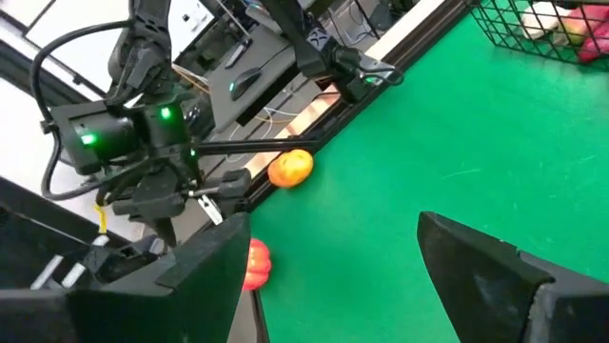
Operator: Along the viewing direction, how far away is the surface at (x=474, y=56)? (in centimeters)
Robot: The camera is 53.2cm from the surface at (x=474, y=56).
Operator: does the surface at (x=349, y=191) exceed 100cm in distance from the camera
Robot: no
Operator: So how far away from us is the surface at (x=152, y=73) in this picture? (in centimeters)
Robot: 36.2cm, roughly.
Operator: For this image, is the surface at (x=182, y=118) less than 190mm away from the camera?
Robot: no
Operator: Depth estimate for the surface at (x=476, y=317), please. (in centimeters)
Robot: It's roughly 7.6cm from the lens.
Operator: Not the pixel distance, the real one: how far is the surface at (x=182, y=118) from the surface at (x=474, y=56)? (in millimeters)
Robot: 487mm
